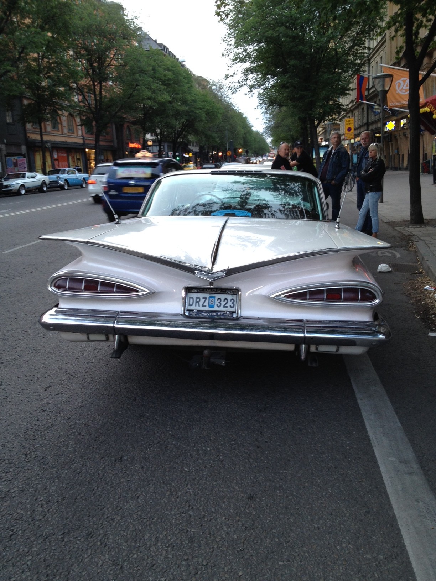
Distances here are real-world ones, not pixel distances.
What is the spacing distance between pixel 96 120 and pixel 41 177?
17514 mm

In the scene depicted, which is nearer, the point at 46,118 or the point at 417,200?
the point at 417,200

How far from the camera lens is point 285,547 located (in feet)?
7.21

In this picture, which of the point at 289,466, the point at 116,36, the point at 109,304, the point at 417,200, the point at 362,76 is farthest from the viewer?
the point at 116,36

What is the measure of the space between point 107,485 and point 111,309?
1066 mm

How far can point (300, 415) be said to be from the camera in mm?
3389

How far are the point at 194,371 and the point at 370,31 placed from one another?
3100 centimetres

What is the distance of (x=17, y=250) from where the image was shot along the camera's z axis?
10.4m

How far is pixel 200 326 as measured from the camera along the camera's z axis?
3.12 metres

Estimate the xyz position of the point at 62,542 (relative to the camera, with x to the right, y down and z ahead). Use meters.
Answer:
(-0.63, 1.03, 2.24)

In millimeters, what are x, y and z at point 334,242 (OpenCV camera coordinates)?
(712, -290, 3350)

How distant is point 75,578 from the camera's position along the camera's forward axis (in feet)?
6.69

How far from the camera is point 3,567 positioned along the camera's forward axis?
82.5 inches

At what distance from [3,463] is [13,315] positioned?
3270 mm

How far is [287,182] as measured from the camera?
480 cm

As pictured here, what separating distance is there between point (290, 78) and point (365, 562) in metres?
31.0

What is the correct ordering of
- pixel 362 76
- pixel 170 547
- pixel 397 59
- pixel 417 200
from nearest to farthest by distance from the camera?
1. pixel 170 547
2. pixel 417 200
3. pixel 397 59
4. pixel 362 76

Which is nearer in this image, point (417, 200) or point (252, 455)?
point (252, 455)

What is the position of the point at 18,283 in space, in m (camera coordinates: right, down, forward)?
(-2.72, -0.09, 7.50)

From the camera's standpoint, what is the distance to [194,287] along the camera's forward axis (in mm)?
3186

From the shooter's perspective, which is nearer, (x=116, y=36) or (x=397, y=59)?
(x=397, y=59)

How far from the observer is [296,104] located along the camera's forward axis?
31.7m

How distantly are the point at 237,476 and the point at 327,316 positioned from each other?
1044 mm
